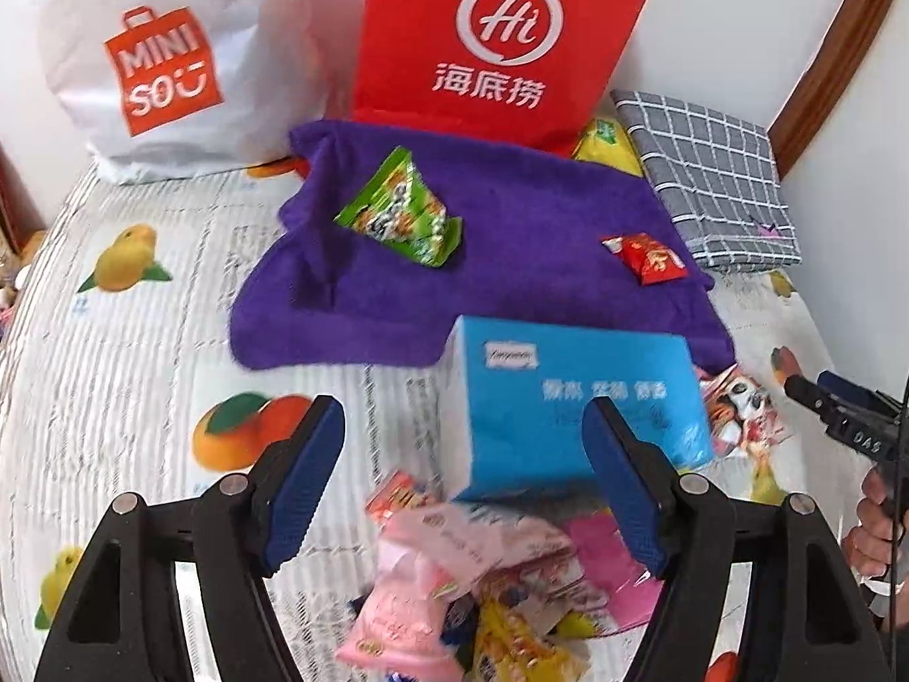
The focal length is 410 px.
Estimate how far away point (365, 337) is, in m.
0.217
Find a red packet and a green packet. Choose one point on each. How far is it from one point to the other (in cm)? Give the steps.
Red packet: at (646, 256), depth ≈ 32.7 cm
Green packet: at (401, 210), depth ≈ 26.5 cm
Offset in the image plane ≈ 20.1 cm
Depth offset = 32.7 - 26.5 = 6.2 cm
Straight-line distance = √(offset in the image plane² + depth offset²) = √(20.1² + 6.2²) = 21.0 cm
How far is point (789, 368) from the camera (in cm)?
34.3
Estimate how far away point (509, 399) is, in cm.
18.4
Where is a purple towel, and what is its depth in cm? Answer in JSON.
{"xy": [523, 260], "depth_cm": 32.1}
